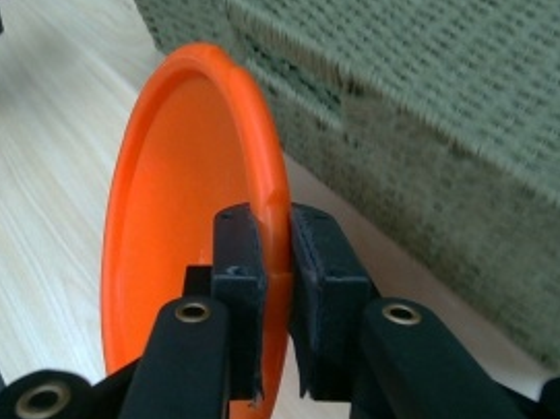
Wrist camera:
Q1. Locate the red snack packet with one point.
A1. I don't see a red snack packet.

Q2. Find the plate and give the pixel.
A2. <187, 215>

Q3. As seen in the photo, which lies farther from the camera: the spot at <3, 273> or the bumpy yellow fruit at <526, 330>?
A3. No bumpy yellow fruit in view, so I can't say.

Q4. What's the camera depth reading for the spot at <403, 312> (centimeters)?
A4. 7.3 centimeters

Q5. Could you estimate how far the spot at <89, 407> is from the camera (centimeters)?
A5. 5.2 centimeters

